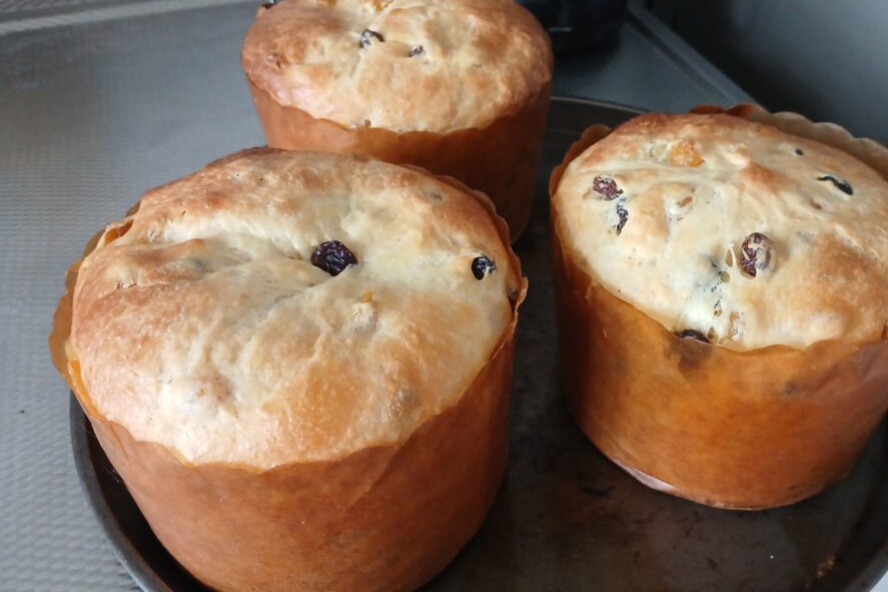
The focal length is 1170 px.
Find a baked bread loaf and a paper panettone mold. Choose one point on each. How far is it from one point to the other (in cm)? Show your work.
Baked bread loaf: pixel (301, 371), depth ~ 37.1 cm
Paper panettone mold: pixel (320, 502), depth ~ 37.0 cm
Difference across the image ~ 4.2 cm
Depth difference = 37.1 - 37.0 = 0.1 cm
Total distance = sqrt(difference across the image**2 + depth difference**2) = sqrt(4.2**2 + 0.1**2) = 4.2 cm
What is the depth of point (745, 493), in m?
0.448
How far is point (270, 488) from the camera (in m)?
0.362
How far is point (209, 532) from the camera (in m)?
0.381
